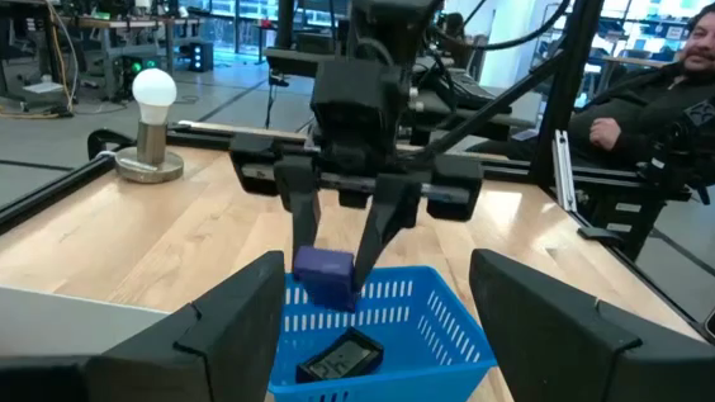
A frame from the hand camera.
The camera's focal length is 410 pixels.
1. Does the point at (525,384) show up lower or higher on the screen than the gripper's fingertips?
Lower.
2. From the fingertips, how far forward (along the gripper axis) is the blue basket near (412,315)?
Approx. 20.4 centimeters.
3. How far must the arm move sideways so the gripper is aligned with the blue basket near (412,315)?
Right by 5.4 centimeters.
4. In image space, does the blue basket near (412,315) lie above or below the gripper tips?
Below.
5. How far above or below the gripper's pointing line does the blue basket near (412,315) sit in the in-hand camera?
Down by 16.8 centimeters.
